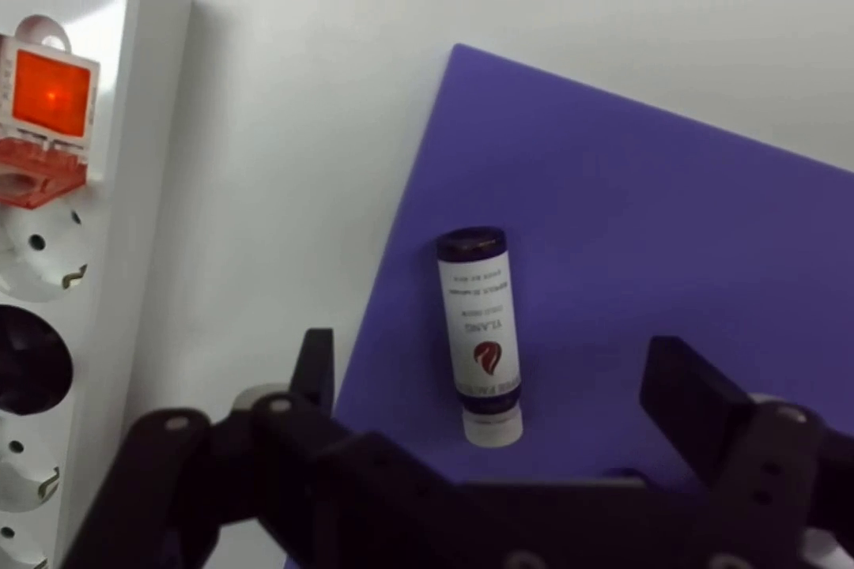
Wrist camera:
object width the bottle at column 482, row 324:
2.4 cm.
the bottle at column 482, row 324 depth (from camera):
19.6 cm.
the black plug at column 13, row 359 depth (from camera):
18.2 cm.
